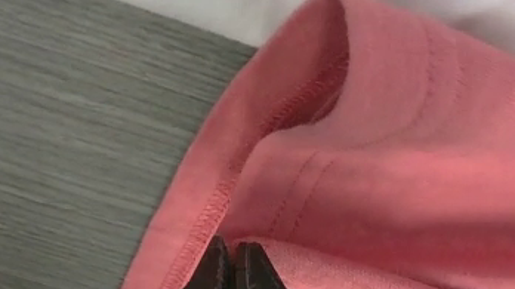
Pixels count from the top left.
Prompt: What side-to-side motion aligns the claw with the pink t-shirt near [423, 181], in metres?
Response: Probably 0.049 metres right.

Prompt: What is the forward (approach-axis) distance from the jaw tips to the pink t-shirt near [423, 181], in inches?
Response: Estimated 0.5 inches.

